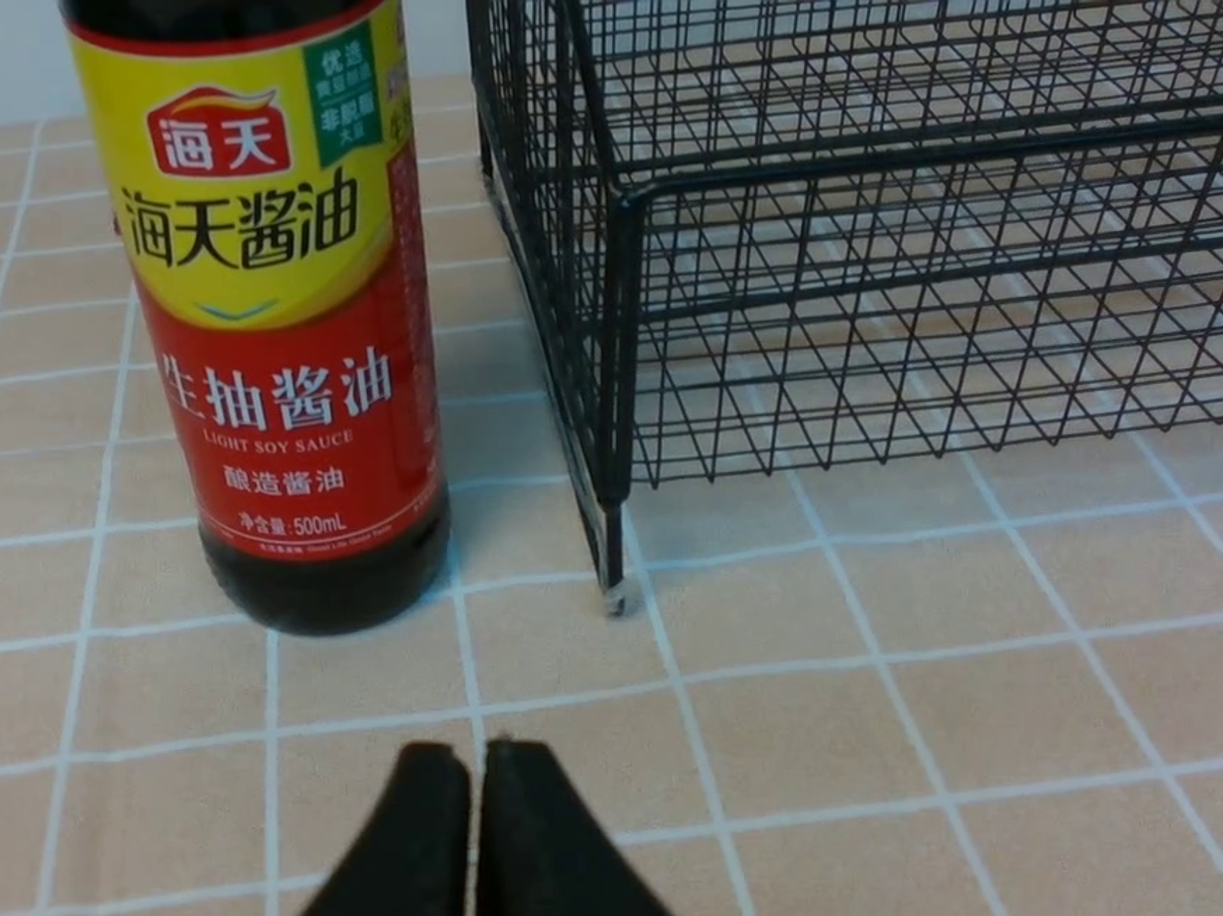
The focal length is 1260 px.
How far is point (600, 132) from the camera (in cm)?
24.5
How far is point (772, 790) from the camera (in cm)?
28.9
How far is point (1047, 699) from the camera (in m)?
0.304
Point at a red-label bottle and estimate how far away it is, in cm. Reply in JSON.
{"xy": [275, 322], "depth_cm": 26.1}
